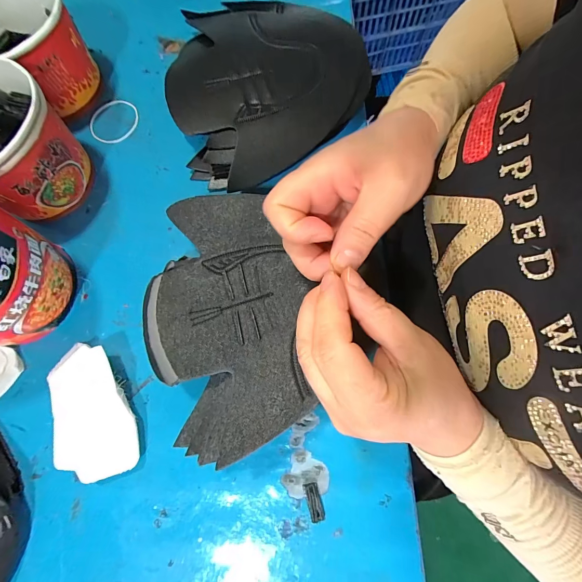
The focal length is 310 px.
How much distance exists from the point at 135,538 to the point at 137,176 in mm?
331

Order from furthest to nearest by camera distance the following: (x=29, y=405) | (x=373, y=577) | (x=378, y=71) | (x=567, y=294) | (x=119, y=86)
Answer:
1. (x=378, y=71)
2. (x=119, y=86)
3. (x=29, y=405)
4. (x=373, y=577)
5. (x=567, y=294)

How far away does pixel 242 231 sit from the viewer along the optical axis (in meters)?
0.258

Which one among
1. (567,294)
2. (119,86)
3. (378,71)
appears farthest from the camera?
(378,71)

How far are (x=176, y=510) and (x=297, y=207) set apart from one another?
253 millimetres

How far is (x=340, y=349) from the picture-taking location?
0.484 feet

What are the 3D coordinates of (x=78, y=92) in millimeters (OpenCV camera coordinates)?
(-225, -210, 331)

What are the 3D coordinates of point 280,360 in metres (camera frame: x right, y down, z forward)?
(-0.008, 0.051, 0.229)

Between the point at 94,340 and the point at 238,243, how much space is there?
16.4 cm

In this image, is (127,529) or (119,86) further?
(119,86)

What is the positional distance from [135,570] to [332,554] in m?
0.150

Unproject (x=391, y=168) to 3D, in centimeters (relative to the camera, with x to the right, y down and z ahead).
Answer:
(5.5, -6.7, 17.0)

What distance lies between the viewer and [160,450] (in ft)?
0.850

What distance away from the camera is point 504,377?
174mm

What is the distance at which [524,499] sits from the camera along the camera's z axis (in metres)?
0.179

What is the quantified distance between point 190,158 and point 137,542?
34.4 cm

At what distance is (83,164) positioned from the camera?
0.310 meters

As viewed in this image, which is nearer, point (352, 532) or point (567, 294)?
point (567, 294)

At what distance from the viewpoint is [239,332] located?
23.7 cm

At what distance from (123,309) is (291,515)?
22.8cm

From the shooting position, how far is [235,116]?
0.972ft

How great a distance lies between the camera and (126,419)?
0.254m
